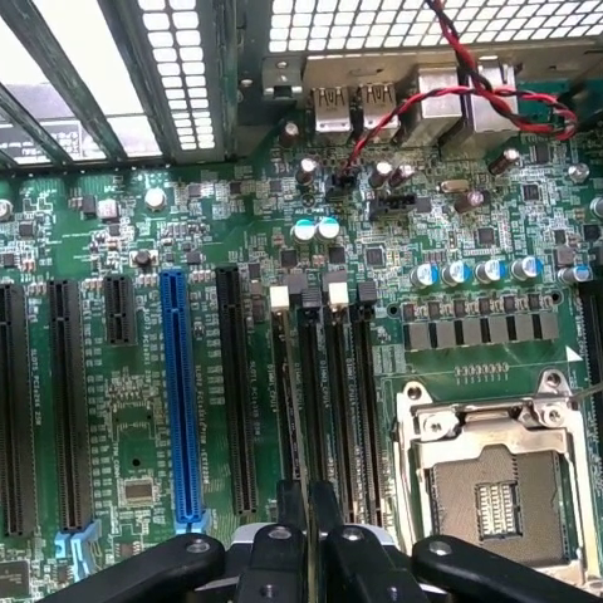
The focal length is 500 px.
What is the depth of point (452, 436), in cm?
18.7
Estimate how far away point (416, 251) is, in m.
0.195
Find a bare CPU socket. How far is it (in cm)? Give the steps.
Location: (493, 496)
Edges: (398, 498), (589, 480)
Span in pixels = sqrt((589 - 398)**2 + (498 - 480)**2) = 192 px
Real span ~ 7.7 cm
Distance = focal length * real span / span in pixels = 500 * 7.7 / 192 = 20.1 cm
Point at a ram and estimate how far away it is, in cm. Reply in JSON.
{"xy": [298, 445], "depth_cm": 18.6}
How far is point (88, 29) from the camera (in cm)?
11.0
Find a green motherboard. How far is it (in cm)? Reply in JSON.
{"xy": [141, 440], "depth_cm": 18.5}
